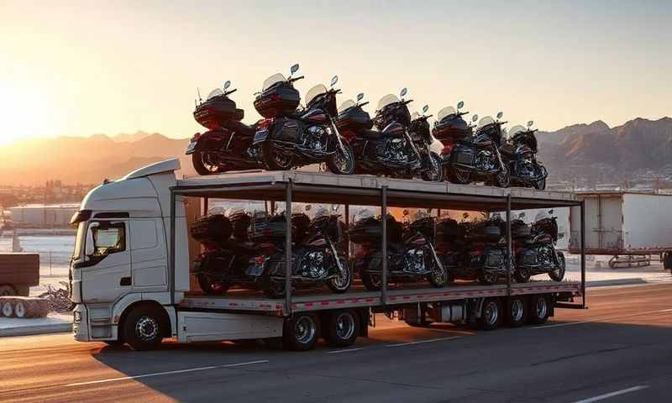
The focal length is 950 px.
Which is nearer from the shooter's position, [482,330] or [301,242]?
[301,242]

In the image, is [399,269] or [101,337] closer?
[101,337]

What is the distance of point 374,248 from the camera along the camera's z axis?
19.7m

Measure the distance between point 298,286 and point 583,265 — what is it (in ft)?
30.3

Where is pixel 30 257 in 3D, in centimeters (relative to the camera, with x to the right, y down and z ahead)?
(-913, 167, 2853)

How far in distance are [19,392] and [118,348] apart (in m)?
4.96

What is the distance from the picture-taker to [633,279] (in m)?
44.2

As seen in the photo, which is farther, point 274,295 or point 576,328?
point 576,328

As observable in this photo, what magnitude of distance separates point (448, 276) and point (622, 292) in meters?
15.5

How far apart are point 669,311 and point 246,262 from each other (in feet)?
44.6

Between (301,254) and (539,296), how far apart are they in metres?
7.87

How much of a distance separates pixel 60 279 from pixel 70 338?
21003mm

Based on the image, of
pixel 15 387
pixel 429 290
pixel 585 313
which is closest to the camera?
pixel 15 387

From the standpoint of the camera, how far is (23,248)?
65375 millimetres

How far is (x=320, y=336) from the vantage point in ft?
57.2

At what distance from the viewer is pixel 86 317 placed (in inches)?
643

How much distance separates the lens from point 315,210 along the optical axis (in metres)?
19.9

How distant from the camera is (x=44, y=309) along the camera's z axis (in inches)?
933

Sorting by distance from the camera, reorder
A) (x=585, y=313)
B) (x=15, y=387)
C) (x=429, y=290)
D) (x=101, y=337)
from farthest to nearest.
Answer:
1. (x=585, y=313)
2. (x=429, y=290)
3. (x=101, y=337)
4. (x=15, y=387)

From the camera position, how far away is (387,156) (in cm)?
1970

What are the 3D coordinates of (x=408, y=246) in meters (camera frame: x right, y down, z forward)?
(1.52, 0.94, 20.02)

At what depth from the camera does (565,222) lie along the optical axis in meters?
49.6

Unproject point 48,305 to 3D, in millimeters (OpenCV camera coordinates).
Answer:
(-7271, 2622, 24109)
